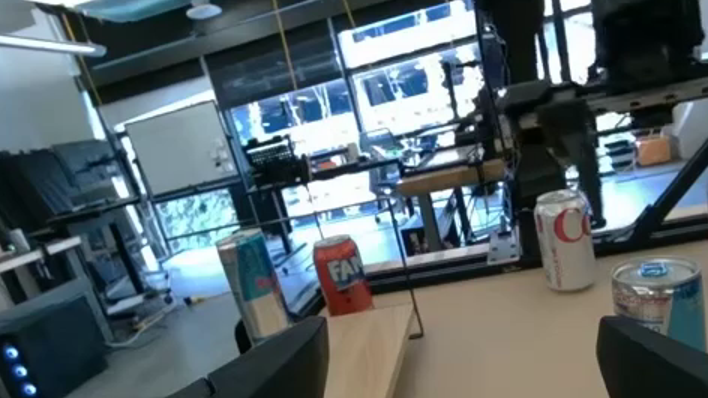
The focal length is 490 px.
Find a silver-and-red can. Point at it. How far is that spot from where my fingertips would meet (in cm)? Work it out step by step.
Where the fingertips would meet: pixel (463, 339), depth ≈ 11.0 cm
Silver-and-red can: pixel (561, 218), depth ≈ 59.1 cm
Forward = object depth - fingertip depth = 59.1 - 11.0 = 48.1 cm
Right of the fingertips ≈ 16.3 cm
Down from the fingertips ≈ -6.2 cm
Total distance = √(forward² + right² + down²) = √(48.1² + 16.3² + (-6.2)²) = 51.2 cm
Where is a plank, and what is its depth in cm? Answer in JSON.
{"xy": [365, 334], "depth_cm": 54.3}
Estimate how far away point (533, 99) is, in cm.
33.8
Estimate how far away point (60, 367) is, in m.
2.108
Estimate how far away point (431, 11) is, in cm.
324.9
